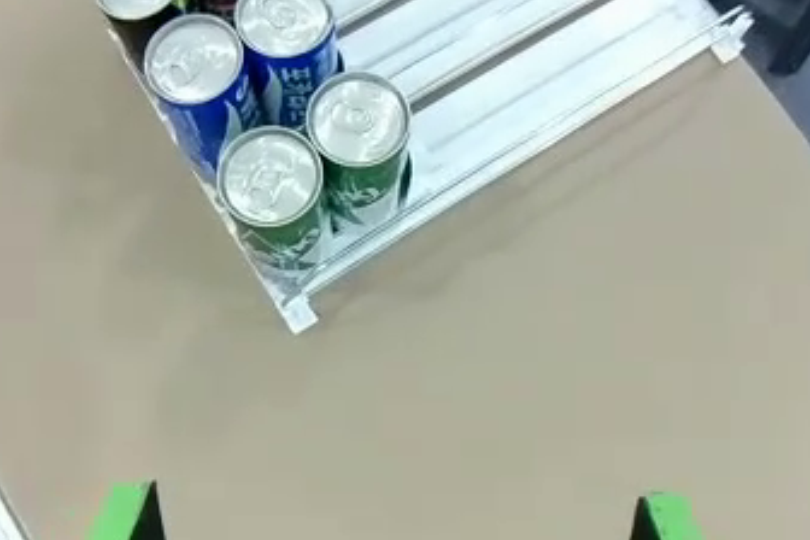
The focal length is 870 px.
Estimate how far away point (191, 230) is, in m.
0.56
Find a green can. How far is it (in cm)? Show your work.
Pixel: (360, 114)
Edge pixels: (319, 150), (406, 150)
Apparent size = 406 - 319 = 87 px
Real size ≈ 4.2 cm
Distance from the camera = focal length * real size / apparent size = 870 * 4.2 / 87 = 42.0 cm
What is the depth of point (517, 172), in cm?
56.5
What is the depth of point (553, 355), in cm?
53.9
